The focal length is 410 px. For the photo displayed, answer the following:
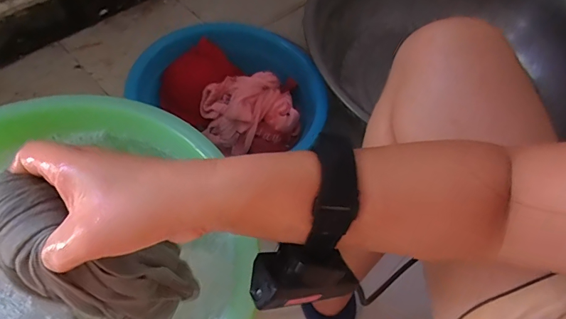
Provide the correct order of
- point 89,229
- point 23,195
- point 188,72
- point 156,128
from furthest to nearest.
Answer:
point 188,72
point 156,128
point 23,195
point 89,229

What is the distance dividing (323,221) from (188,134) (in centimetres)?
38.2

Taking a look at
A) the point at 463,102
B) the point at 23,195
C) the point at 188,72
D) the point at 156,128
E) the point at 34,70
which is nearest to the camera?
the point at 23,195

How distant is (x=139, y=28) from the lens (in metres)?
1.011

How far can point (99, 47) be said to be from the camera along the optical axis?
3.127 feet

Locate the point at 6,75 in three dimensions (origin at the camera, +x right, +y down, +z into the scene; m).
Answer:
(-0.605, -0.185, 0.900)

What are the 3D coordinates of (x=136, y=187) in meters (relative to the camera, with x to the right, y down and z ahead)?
(-0.076, 0.015, 0.215)

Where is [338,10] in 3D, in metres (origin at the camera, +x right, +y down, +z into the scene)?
(0.129, -0.344, 0.950)

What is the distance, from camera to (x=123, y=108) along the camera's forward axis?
0.603 meters

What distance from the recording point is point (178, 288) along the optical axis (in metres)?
0.418

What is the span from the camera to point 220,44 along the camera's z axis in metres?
0.842

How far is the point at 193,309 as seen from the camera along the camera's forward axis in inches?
19.60

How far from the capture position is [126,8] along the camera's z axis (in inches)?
40.67

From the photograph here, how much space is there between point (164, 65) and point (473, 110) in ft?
1.860

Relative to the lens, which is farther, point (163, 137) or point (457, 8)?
point (457, 8)

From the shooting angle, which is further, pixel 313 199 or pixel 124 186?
pixel 313 199

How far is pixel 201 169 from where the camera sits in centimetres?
22.4

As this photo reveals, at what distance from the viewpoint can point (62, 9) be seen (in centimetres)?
93.7

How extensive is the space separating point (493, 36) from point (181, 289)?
407 mm

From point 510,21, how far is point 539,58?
0.392ft

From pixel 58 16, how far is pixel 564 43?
1.067 meters

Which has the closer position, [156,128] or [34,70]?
[156,128]

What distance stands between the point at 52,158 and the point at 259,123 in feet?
1.855
